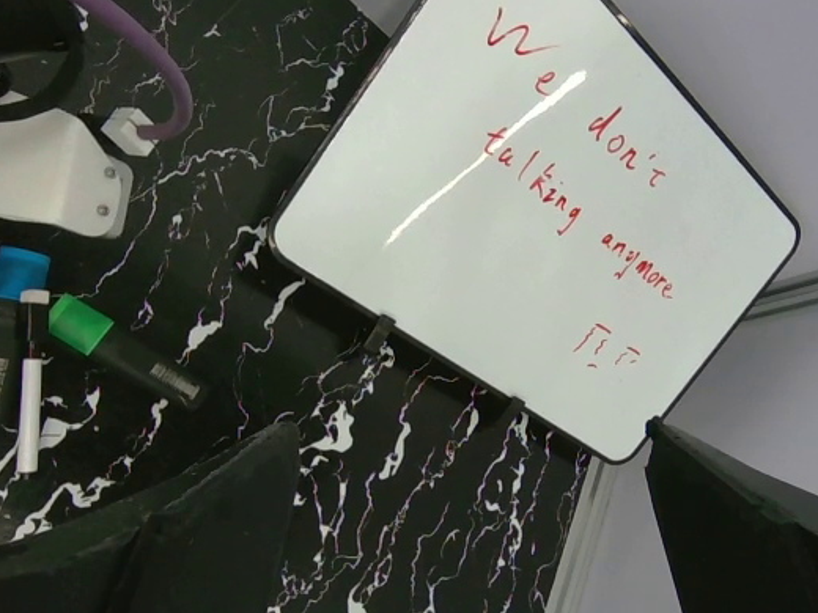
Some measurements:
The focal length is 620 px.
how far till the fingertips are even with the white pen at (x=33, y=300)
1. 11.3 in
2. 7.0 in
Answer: 2
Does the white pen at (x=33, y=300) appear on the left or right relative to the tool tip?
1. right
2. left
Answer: 2
